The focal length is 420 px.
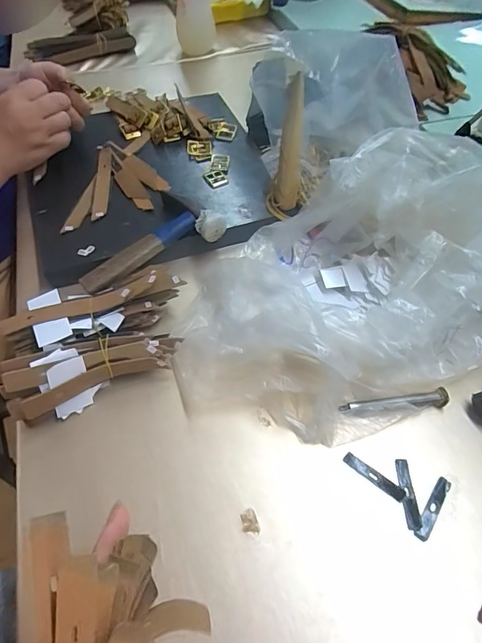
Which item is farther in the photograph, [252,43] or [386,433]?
[252,43]

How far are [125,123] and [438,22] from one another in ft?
2.088

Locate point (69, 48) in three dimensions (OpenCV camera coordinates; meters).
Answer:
(-0.301, -0.478, 0.736)

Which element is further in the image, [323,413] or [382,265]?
[382,265]

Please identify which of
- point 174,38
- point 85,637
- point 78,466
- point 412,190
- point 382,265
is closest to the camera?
point 85,637

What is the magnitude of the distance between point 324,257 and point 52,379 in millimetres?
299

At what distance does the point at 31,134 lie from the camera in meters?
0.455

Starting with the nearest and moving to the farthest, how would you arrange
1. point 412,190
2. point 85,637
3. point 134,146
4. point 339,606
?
1. point 85,637
2. point 339,606
3. point 412,190
4. point 134,146

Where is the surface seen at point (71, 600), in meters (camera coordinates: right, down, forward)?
(-0.072, 0.119, 0.179)

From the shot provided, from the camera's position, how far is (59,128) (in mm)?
479

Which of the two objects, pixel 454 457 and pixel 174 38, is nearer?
pixel 454 457

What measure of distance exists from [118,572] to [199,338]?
0.727 feet

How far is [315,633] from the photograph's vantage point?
11.07 inches

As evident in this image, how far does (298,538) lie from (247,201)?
14.39 inches

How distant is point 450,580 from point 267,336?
22.1 centimetres

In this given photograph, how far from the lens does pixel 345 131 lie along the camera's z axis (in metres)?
0.523

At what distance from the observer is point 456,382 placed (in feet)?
1.289

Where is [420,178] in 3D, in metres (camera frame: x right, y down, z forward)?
(0.171, -0.136, 0.400)

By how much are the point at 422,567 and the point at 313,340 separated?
184 mm

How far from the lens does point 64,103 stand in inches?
18.66

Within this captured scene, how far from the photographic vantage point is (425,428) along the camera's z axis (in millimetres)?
366

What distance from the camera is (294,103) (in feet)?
1.340

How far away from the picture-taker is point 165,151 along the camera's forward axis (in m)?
0.567
